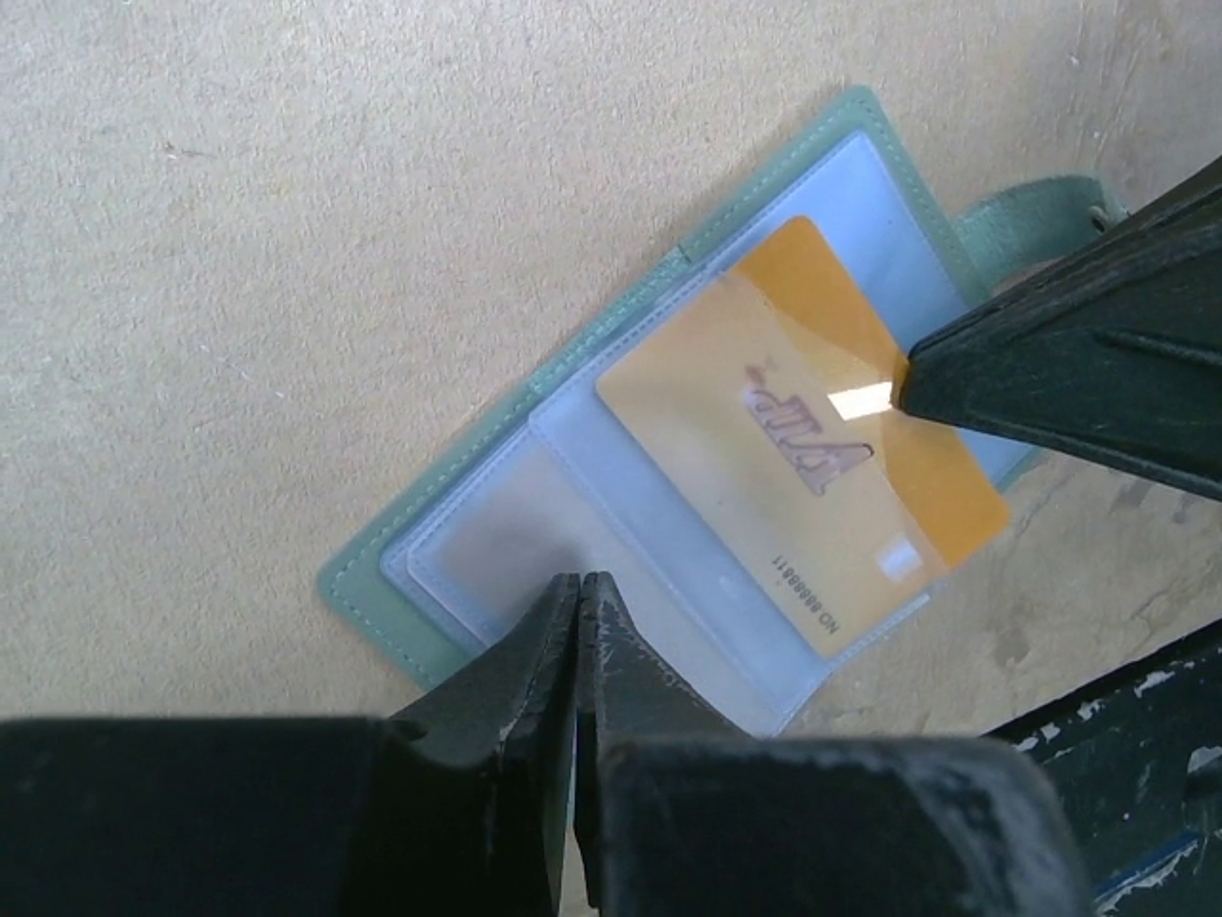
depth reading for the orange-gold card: 165 mm
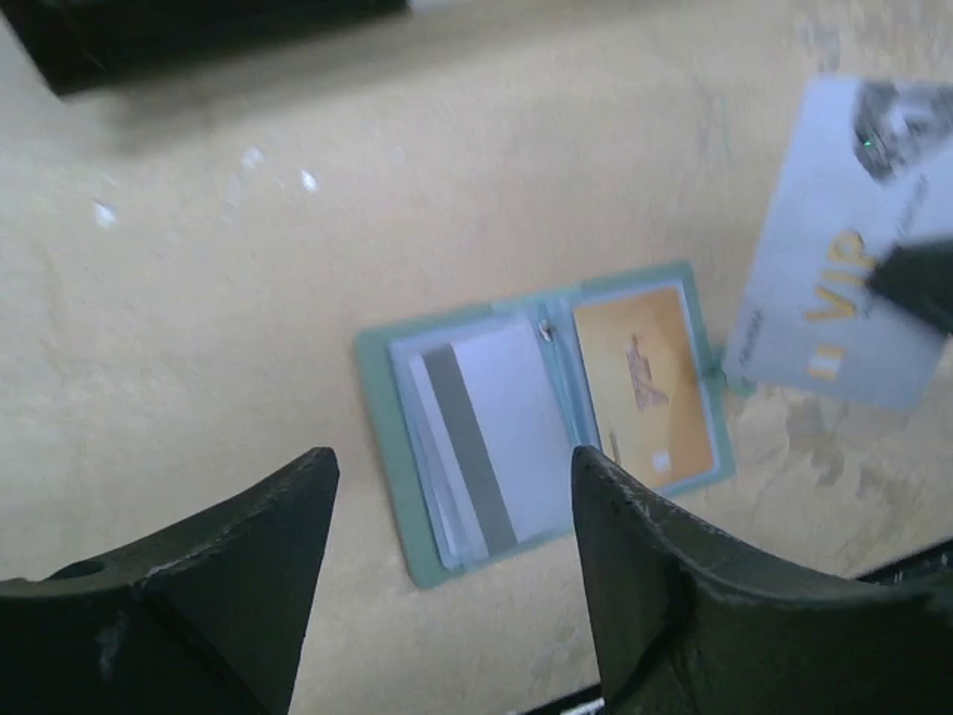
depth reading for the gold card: 265 mm
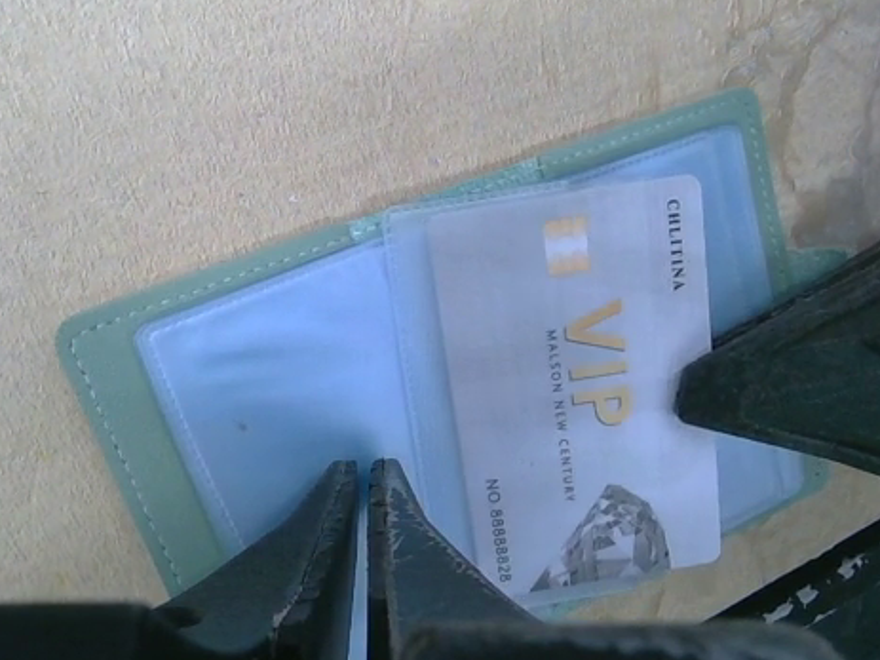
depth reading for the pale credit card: 150 mm
